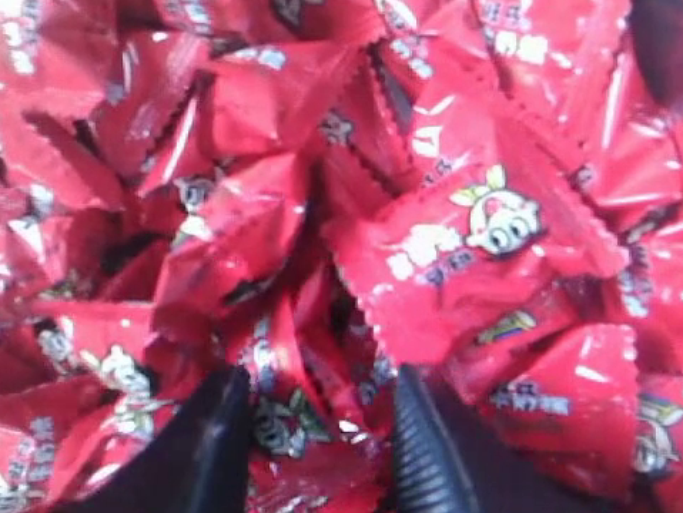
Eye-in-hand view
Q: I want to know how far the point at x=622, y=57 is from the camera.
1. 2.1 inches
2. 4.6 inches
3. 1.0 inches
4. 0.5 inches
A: 2
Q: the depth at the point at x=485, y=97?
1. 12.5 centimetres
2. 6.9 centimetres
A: 1
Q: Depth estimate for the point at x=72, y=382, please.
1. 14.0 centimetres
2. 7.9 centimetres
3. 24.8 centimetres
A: 1
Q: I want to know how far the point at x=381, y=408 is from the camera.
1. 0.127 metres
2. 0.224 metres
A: 1
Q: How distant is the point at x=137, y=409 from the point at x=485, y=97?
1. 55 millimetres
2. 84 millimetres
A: 2
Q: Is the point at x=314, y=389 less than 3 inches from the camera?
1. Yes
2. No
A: 2
